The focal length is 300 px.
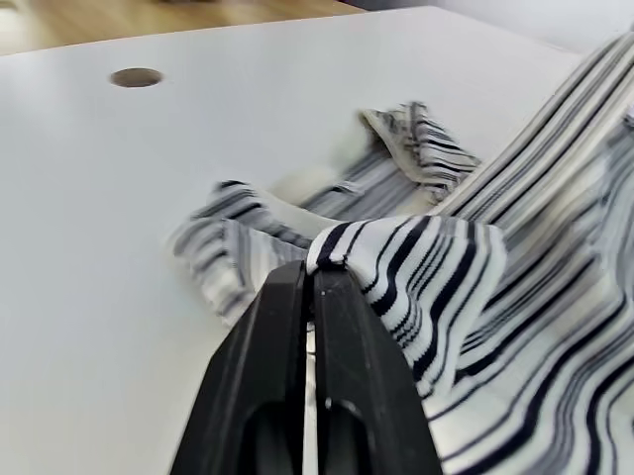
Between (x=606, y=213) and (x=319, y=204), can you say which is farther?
(x=319, y=204)

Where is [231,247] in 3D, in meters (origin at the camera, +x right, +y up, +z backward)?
(-0.043, 0.003, -0.146)

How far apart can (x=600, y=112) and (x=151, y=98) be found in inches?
12.99

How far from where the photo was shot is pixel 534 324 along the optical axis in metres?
0.157

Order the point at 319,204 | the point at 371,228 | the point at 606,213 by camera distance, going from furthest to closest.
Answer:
the point at 319,204, the point at 606,213, the point at 371,228

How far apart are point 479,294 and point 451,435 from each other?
6.3 centimetres

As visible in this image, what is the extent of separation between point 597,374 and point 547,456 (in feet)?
0.198

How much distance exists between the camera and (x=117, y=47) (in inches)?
13.55

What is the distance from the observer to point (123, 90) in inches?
11.21

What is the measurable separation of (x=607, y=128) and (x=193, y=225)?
0.198m

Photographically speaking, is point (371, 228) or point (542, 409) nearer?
point (371, 228)

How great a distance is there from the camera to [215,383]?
57 mm

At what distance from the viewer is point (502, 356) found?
152mm

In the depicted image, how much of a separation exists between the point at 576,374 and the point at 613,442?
0.104 ft

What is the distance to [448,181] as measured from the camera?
244 mm

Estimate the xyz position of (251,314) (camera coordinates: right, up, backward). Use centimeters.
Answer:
(-1.5, -1.3, -6.6)

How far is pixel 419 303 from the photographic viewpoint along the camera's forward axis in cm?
10.3

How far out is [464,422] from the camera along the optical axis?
0.428 feet

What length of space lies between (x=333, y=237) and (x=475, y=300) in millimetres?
60

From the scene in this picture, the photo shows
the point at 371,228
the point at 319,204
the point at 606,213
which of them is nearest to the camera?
the point at 371,228

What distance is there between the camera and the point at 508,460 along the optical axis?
12.3 cm

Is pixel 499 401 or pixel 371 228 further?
pixel 499 401

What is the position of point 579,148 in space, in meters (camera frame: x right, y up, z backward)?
(0.113, 0.046, -0.130)
